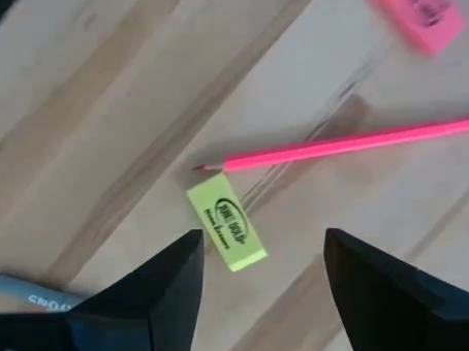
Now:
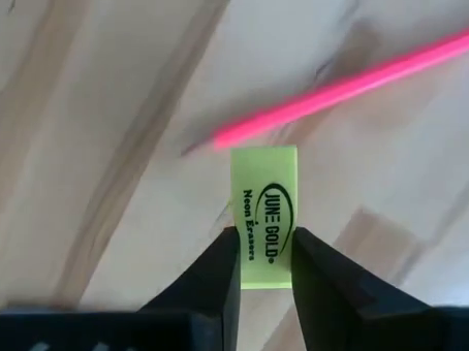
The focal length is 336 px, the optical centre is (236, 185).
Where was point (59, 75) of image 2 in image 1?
[106, 86]
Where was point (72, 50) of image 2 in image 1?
[123, 68]
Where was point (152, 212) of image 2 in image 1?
[155, 215]
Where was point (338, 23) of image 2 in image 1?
[338, 94]
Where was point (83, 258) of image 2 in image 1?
[82, 245]
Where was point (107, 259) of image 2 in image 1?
[104, 250]
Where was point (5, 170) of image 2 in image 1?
[36, 154]
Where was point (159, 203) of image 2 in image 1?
[163, 209]
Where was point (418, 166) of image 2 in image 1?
[384, 221]
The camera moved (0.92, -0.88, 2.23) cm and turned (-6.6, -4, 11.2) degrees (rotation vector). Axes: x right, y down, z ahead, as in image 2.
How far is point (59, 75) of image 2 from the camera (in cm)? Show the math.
Match in image 1: (106, 86)
Lens distortion: small
Corrected for the turn = (106, 86) rotated by (6.6, 4, -11.2) degrees = (107, 71)
Parallax in x = 107 - 59 = 48 px
Pixels from centre = 107 - 236 = -129 px
Depth = (focal length · move right - pixels from centre · move ahead) / parallax = (336 · 0.92 - (-129) · 2.23) / 48 = (309.12 - (-287.67)) / 48 = 596.79 / 48 = 12.4 cm
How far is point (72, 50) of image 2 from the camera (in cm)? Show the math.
Match in image 1: (123, 68)
Lens distortion: small
Corrected for the turn = (123, 68) rotated by (6.6, 4, -11.2) degrees = (120, 49)
Parallax in x = 120 - 72 = 48 px
Pixels from centre = 120 - 236 = -116 px
Depth = (focal length · move right - pixels from centre · move ahead) / parallax = (336 · 0.92 - (-116) · 2.23) / 48 = (309.12 - (-258.68)) / 48 = 567.8 / 48 = 11.8 cm
